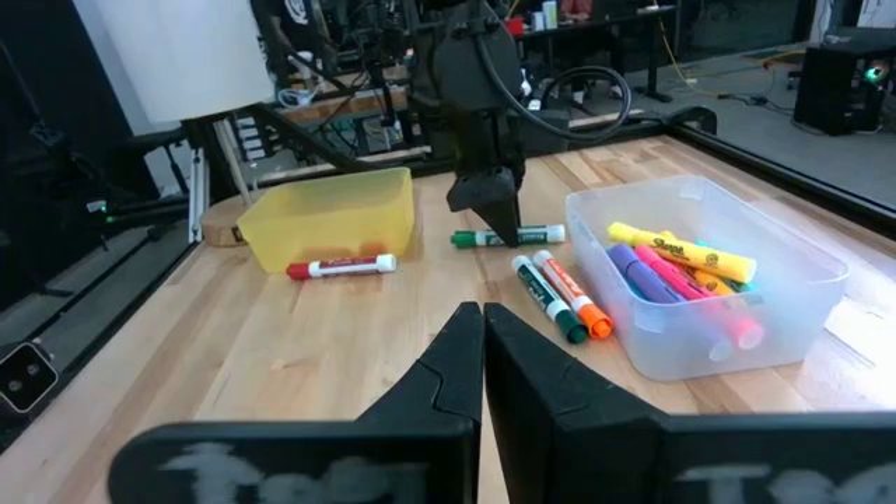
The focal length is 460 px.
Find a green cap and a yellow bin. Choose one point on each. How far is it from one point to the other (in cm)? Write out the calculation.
Green cap: at (574, 329), depth ~ 32.8 cm
Yellow bin: at (333, 217), depth ~ 47.5 cm
Gap in the image plane ~ 22.9 cm
Depth gap = 47.5 - 32.8 = 14.7 cm
Distance = sqrt(gap in the image plane**2 + depth gap**2) = sqrt(22.9**2 + 14.7**2) = 27.2 cm
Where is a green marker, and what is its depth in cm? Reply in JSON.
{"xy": [552, 303], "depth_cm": 35.5}
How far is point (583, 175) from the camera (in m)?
0.641
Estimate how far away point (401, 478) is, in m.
0.035
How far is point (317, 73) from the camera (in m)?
1.861
